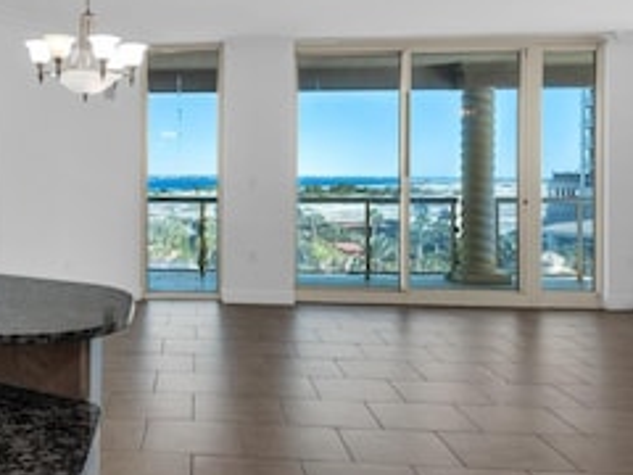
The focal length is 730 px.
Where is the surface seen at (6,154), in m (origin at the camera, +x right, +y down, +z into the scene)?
(-2.54, -0.68, 5.58)

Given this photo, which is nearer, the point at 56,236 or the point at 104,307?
the point at 104,307

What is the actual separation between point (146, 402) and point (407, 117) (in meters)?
4.47

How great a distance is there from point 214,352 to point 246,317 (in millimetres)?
1292

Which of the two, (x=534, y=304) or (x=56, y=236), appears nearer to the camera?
(x=56, y=236)

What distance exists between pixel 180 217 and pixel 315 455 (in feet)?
14.1

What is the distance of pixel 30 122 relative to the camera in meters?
5.83

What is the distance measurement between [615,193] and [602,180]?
0.16m

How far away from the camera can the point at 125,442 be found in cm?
339

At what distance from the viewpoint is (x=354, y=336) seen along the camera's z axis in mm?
6055

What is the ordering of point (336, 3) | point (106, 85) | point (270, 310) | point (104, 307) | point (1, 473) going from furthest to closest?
point (270, 310) → point (336, 3) → point (106, 85) → point (104, 307) → point (1, 473)

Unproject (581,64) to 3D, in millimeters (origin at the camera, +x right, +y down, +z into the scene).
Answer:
(2378, -1688, 7885)

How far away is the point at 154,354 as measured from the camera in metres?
5.05

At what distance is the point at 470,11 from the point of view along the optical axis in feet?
21.0

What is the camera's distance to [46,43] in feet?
12.1

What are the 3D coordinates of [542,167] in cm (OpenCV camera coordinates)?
(201, -70, 785)

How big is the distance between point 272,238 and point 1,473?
627 cm

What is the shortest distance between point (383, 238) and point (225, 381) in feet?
11.4

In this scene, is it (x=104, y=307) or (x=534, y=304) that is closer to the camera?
(x=104, y=307)

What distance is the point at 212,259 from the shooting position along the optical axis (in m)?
7.55

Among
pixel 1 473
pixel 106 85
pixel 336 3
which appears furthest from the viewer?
pixel 336 3

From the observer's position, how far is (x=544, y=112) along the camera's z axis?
7.82 m

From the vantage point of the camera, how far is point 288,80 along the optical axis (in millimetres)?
7213
